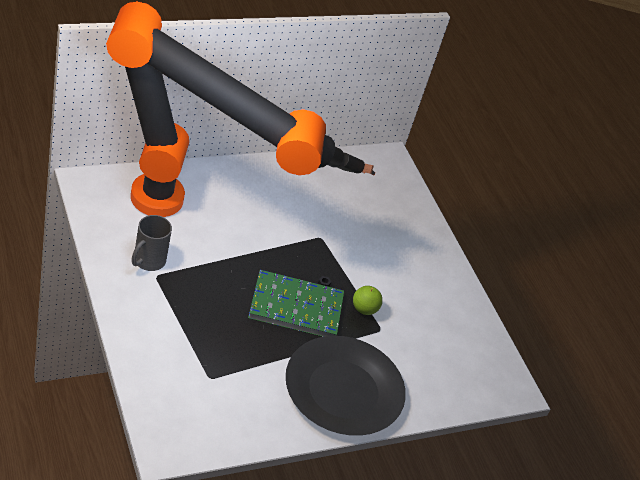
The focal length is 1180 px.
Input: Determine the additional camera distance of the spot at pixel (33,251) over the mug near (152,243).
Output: 117 centimetres.
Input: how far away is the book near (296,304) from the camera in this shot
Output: 269 centimetres.
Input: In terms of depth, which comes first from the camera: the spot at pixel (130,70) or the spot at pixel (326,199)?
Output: The spot at pixel (130,70).
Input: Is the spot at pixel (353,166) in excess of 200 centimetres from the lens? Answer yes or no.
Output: Yes.
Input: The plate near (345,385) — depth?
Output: 258 centimetres.
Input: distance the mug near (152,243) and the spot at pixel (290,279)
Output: 34 centimetres.
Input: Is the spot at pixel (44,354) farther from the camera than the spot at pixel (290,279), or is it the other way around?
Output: The spot at pixel (44,354).
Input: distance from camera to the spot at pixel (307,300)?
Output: 271 centimetres.
